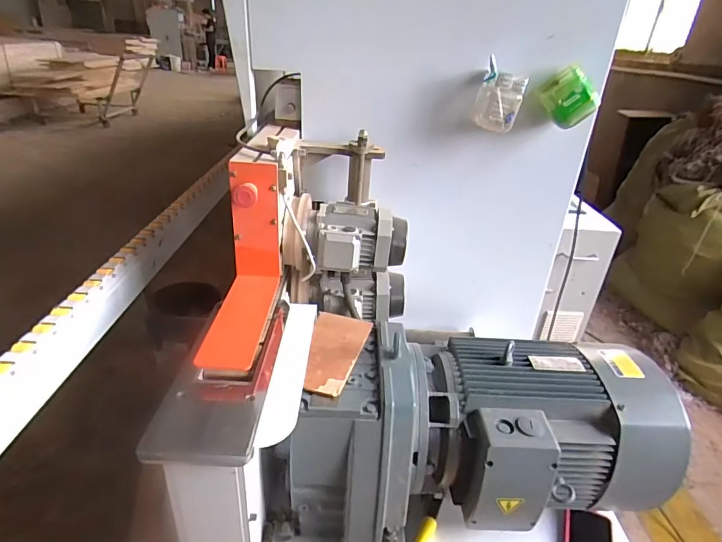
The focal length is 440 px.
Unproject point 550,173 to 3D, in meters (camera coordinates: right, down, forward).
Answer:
(0.449, -0.230, 1.046)

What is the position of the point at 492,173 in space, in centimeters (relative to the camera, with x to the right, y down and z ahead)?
(34.4, -25.5, 115.6)

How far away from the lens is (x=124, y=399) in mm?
1742

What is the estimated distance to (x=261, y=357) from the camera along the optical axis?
2.260 feet

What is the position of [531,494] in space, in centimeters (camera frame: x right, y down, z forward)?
(24.7, 32.4, 64.2)

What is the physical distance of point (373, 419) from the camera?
625mm

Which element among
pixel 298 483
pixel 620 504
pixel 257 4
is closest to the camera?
pixel 298 483

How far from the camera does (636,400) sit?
722mm

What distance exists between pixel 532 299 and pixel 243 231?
2.740 ft

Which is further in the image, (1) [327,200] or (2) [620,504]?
(1) [327,200]

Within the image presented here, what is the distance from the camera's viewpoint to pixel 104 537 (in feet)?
3.979

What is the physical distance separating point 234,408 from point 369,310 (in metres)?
0.407

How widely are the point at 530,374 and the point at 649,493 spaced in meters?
0.285

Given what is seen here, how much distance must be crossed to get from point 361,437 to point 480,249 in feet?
2.734

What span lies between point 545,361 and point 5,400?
824 millimetres

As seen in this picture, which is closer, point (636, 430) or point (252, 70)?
point (636, 430)

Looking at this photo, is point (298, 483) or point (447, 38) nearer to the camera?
point (298, 483)

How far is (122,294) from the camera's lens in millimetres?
930

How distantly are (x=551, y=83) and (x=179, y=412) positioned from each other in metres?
0.899

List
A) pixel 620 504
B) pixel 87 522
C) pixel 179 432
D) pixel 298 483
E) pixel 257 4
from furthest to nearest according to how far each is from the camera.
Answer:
pixel 87 522
pixel 257 4
pixel 620 504
pixel 298 483
pixel 179 432

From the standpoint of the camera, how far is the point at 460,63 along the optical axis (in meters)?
0.930

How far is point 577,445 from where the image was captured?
2.188 feet

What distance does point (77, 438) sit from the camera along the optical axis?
164.3 cm
